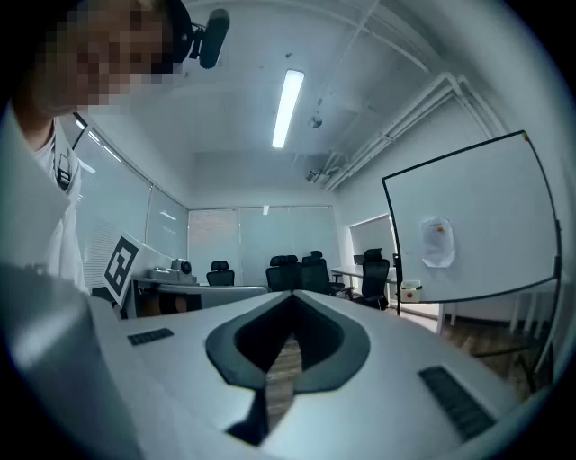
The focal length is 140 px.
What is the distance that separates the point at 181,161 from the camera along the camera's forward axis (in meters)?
2.20

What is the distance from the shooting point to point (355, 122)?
205.6cm

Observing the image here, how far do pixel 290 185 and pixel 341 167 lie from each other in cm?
128.2

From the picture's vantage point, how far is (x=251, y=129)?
7.570 feet

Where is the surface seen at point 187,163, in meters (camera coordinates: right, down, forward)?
(-2.333, -1.421, 2.448)

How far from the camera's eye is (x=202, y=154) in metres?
2.79

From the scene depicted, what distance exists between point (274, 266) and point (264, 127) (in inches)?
104.54

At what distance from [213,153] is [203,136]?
0.64 meters

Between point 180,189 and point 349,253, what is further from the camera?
point 349,253

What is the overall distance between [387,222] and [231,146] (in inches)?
143.62

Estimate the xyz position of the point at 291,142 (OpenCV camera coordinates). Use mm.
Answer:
(-12, -1824, 2676)

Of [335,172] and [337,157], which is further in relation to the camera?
[335,172]

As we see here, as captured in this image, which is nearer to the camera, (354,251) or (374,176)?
(374,176)

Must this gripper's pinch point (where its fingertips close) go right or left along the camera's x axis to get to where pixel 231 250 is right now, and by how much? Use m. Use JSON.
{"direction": "left", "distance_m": 1.250}

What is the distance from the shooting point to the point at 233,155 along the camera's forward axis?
307.4cm

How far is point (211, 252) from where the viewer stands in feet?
8.41

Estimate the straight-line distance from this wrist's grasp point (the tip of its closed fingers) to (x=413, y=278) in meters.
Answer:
1.00

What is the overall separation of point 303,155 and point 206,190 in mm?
2493

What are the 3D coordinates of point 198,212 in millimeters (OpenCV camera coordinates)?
(-2055, -304, 2646)

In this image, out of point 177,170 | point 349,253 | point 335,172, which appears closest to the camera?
point 177,170

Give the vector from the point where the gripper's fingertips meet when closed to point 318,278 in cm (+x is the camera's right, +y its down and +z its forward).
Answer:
(47.5, 86.8, 218.7)

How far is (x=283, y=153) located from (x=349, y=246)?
2.94 m

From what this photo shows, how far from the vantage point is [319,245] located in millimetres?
3156

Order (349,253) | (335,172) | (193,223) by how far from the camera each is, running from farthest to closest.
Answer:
(349,253)
(335,172)
(193,223)

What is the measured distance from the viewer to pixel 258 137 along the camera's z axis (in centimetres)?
253.9

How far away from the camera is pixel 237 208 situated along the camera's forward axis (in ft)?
9.43

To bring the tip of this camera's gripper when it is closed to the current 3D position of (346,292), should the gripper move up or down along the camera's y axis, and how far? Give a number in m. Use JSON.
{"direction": "down", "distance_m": 0.950}
